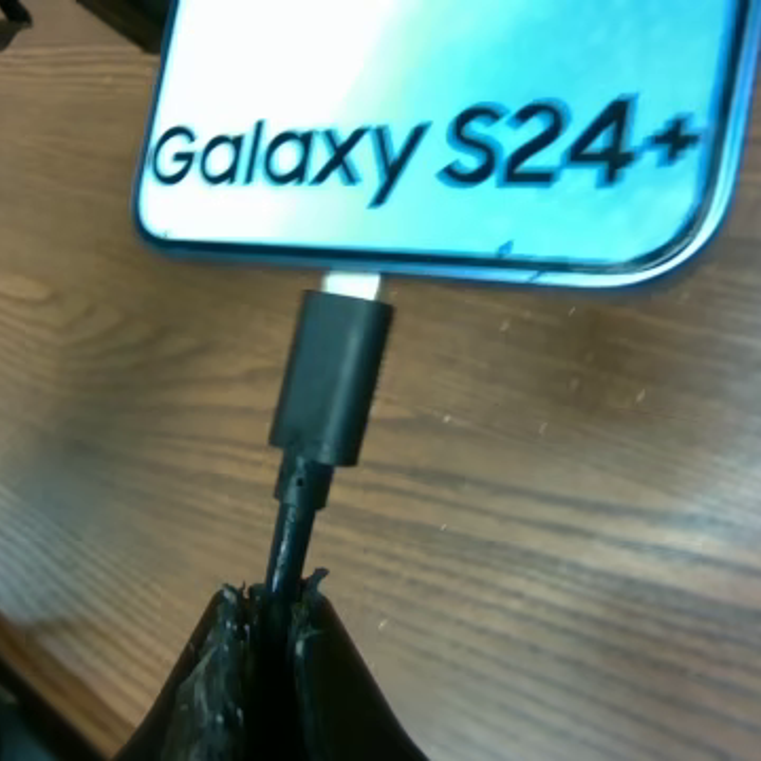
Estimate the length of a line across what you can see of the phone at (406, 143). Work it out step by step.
True span ~ 7.3 cm
Endpoints: (144, 143), (743, 143)
Span in pixels = 743 - 144 = 599 px
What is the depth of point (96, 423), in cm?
37.8
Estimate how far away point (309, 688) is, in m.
0.07
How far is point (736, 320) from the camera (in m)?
0.22
